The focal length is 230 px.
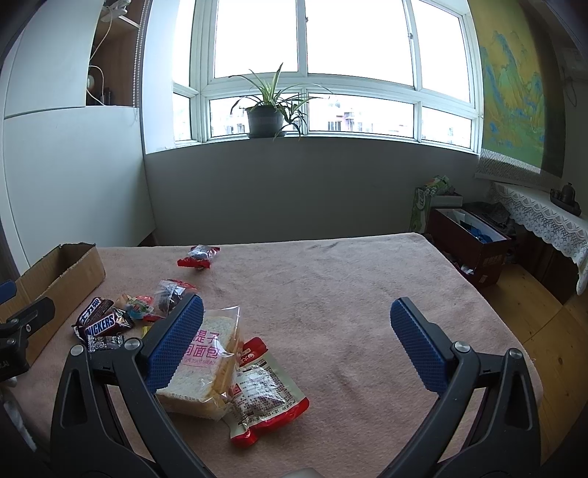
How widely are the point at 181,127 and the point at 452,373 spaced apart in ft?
4.918

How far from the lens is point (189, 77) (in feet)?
3.723

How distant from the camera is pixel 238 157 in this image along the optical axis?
754mm

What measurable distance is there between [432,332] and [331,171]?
2.536 feet

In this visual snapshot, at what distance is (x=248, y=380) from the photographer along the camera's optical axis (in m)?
0.162

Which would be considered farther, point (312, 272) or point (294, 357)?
point (312, 272)

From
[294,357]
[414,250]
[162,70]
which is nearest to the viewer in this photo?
[294,357]

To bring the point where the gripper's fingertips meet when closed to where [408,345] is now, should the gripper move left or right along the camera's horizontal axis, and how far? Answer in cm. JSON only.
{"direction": "right", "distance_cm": 4.9}

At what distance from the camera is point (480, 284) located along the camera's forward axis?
0.519 meters

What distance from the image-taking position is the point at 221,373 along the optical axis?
14.4 cm

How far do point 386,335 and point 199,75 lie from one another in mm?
1682

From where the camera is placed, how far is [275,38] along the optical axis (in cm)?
112.0

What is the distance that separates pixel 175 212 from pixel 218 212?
19.0cm

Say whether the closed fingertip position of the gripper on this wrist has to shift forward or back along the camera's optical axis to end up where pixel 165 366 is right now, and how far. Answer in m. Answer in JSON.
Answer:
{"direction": "back", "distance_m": 0.064}

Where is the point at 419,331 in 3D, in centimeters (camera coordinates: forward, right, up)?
(7.6, 5.0, -4.0)

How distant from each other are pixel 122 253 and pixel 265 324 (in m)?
0.364

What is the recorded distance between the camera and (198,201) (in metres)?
0.804

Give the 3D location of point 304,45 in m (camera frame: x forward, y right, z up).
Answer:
(1.149, 0.062, 1.270)

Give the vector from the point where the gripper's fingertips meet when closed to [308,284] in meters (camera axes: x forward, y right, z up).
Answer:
(0.176, 0.017, -0.035)

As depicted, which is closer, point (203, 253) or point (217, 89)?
point (203, 253)

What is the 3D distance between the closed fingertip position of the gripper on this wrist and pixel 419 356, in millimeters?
77

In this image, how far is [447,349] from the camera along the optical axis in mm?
61

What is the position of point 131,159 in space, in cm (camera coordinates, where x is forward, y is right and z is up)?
(63.6, -59.8, 26.5)

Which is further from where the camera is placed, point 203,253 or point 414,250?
point 414,250

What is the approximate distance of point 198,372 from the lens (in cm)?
13.6

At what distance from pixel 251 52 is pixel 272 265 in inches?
60.51

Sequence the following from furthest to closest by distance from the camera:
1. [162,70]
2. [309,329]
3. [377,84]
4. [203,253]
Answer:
[377,84], [162,70], [203,253], [309,329]
